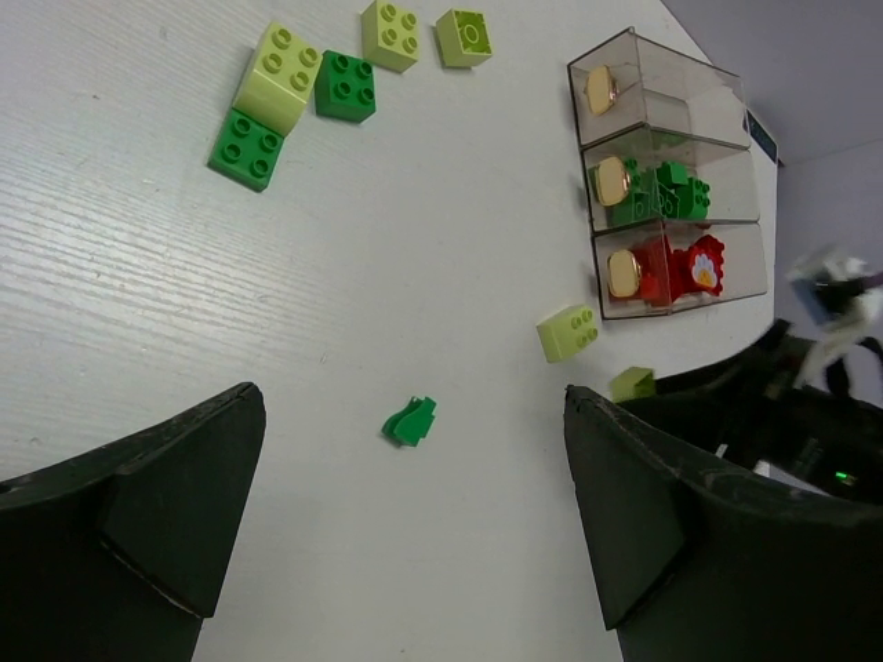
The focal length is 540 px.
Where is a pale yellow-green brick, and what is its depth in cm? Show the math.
Pixel: (278, 83)
Edges: (256, 121), (301, 38)
Apparent span = √((301 − 256)² + (121 − 38)²) = 94 px
Physical span ≈ 5.1 cm
Distance from the camera = focal length × physical span ÷ apparent span = 540 × 5.1 ÷ 94 = 29.3 cm
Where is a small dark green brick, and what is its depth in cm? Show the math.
Pixel: (243, 157)
Edges: (233, 178), (260, 125)
Apparent span = √((260 − 233)² + (178 − 125)²) = 59 px
Physical span ≈ 3.4 cm
Distance from the camera = focal length × physical span ÷ apparent span = 540 × 3.4 ÷ 59 = 31.1 cm
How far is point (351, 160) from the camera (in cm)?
34.1
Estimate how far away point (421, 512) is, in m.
0.357
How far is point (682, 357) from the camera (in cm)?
57.6
